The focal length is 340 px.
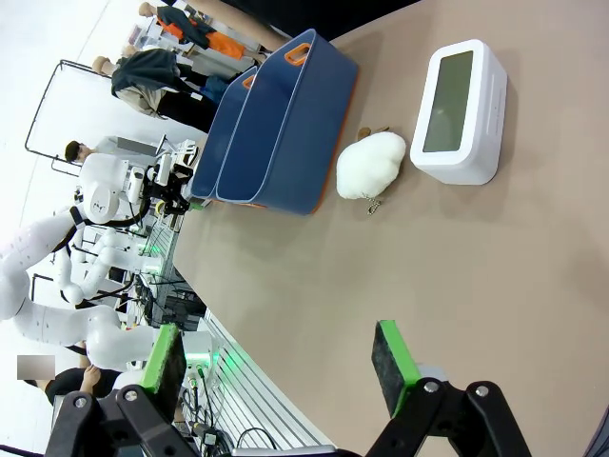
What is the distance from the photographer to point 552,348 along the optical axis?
0.20 meters

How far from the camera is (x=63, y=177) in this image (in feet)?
9.53

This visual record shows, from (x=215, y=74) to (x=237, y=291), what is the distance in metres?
2.32

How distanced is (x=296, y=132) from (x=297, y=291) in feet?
0.72

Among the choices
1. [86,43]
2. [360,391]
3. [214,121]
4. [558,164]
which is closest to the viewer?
[558,164]

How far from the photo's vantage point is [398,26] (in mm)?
439

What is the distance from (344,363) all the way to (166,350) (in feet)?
0.96

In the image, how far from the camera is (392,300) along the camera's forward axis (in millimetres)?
339

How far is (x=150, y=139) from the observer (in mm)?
3253

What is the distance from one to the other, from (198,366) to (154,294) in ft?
3.95

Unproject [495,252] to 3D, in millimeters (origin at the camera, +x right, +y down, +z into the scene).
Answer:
(159, 14, 258)

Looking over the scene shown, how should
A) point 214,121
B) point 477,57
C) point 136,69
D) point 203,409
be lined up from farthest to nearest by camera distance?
point 136,69 → point 203,409 → point 214,121 → point 477,57

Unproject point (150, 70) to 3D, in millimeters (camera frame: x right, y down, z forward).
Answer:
(-1018, -1084, 1938)

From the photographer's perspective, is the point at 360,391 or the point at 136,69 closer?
the point at 360,391

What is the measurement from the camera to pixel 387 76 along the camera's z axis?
17.05 inches

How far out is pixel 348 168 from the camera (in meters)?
0.38

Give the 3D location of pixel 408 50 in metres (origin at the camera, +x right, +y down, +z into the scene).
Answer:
(0.141, -0.250, 0.408)

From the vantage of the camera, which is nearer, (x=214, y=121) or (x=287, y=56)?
(x=287, y=56)

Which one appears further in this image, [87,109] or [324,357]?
[87,109]

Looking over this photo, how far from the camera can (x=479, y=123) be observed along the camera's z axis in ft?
0.82

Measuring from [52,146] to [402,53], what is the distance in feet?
12.07

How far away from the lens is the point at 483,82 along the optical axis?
25.1 cm

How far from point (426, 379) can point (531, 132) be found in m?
0.26
